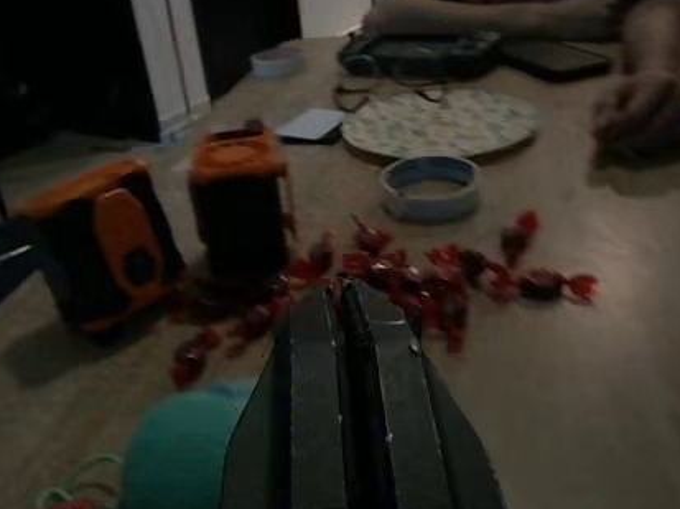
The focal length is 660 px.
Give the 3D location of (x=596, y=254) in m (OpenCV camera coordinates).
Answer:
(0.171, 0.000, 0.457)

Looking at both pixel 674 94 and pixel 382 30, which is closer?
pixel 674 94

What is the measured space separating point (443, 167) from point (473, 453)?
509mm

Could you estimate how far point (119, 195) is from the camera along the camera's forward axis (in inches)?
15.51

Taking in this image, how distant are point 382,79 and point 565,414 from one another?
1.903ft

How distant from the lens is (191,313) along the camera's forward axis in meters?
0.43

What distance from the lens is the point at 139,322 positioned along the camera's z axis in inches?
16.80

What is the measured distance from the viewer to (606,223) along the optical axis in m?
0.49

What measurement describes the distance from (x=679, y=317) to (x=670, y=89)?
0.24 m

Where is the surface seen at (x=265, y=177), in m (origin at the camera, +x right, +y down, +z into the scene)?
(-0.048, -0.050, 0.424)

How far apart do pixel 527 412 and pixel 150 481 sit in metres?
0.19

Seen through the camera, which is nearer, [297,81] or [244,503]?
[244,503]

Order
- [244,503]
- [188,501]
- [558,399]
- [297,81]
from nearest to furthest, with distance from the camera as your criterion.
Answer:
[244,503] < [188,501] < [558,399] < [297,81]

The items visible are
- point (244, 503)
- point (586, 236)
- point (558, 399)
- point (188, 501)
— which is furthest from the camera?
point (586, 236)

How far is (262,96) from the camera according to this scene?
2.713 feet

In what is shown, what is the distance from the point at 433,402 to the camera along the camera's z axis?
0.260 feet

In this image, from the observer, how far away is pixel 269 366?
3.33 inches

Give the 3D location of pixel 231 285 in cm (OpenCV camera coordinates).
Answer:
(-7.4, 2.1, 44.2)

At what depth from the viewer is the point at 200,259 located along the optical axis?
1.572 feet

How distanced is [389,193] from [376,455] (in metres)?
0.46

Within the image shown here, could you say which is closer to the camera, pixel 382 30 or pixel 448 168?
pixel 448 168

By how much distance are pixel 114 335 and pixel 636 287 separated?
32.7 centimetres

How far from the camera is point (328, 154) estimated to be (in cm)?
65.2
